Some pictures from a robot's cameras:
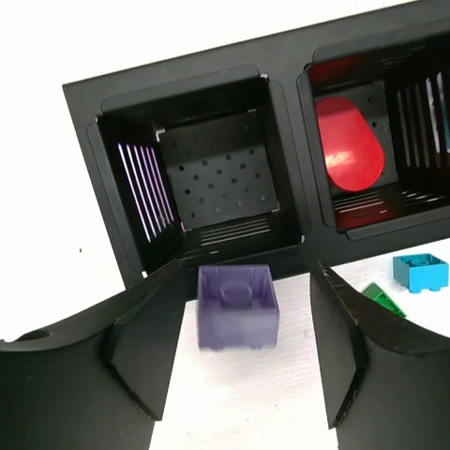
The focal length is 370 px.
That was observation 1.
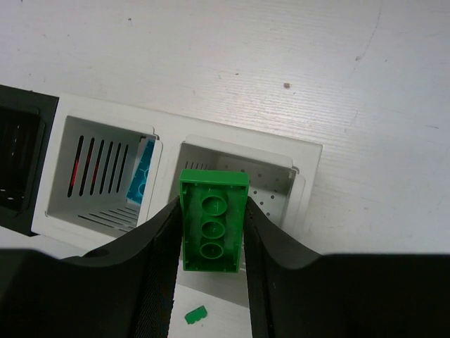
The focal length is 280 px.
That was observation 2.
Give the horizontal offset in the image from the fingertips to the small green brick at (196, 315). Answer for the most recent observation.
left 2.6 centimeters
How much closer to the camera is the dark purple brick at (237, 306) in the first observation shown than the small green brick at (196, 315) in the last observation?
16.1 centimeters
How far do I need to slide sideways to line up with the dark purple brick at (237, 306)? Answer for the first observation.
left 0.3 centimeters
